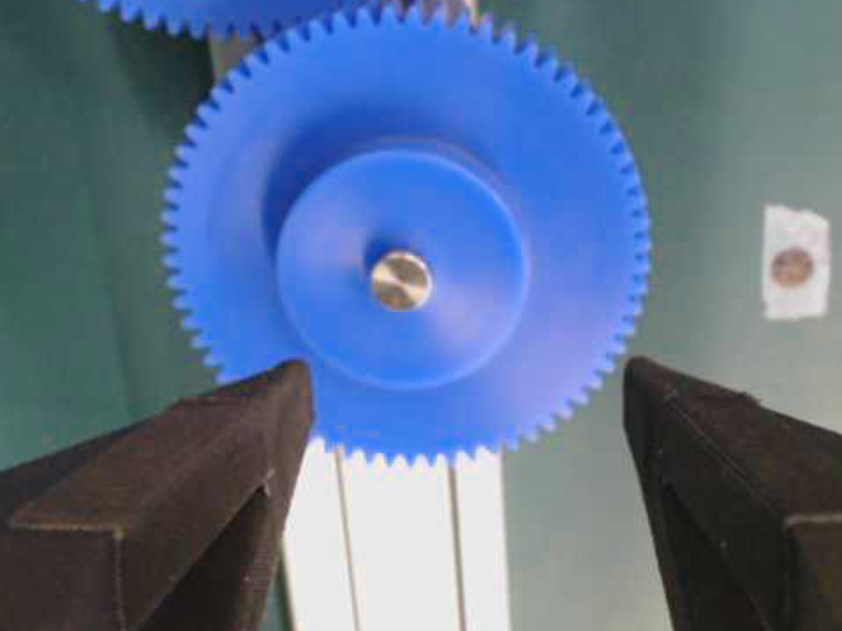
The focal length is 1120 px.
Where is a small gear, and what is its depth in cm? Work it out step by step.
Location: (406, 212)
Edge pixels: (203, 106), (618, 355)
Apparent size = √((618 - 203)² + (355 - 106)²) = 484 px
Actual size ≈ 9.5 cm
Depth = focal length · actual size / apparent size = 1120 · 9.5 / 484 = 22.0 cm
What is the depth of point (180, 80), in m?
0.290
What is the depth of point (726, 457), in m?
0.113
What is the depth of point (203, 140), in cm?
21.4
